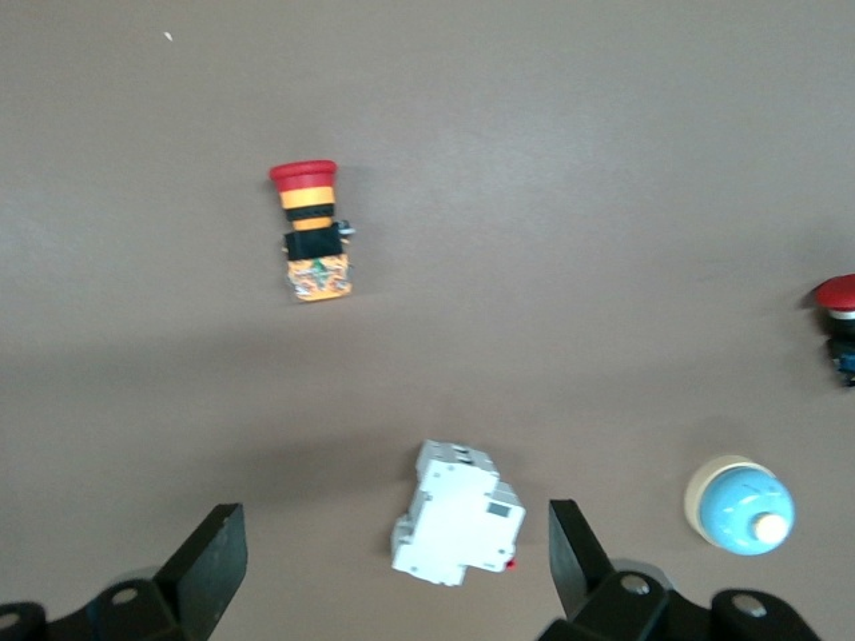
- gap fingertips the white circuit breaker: 6.2 in
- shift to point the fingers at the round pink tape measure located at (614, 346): not visible
